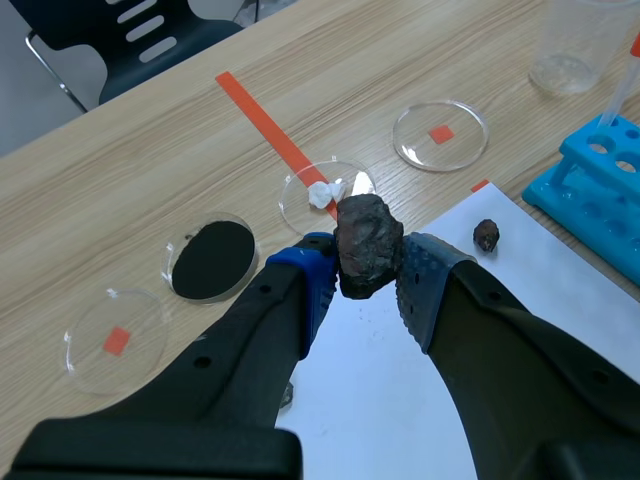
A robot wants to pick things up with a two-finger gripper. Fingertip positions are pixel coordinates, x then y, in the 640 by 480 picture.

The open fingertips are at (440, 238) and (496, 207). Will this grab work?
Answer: No

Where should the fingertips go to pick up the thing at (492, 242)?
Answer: [[468, 255], [499, 225]]

